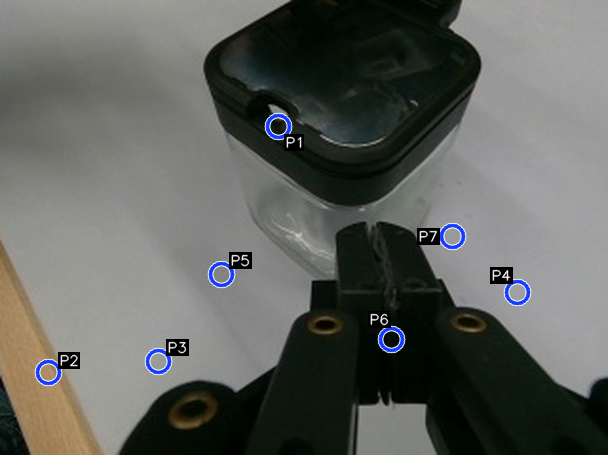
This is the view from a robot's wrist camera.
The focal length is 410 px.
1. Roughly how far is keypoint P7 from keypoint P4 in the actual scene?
38 mm
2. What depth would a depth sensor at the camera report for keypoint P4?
177 mm
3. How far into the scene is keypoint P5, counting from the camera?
192 mm
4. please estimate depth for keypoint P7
193 mm
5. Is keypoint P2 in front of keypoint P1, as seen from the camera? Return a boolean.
false
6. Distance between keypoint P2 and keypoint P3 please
44 mm
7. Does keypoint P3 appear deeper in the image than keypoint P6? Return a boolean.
true
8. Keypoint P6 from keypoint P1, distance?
72 mm
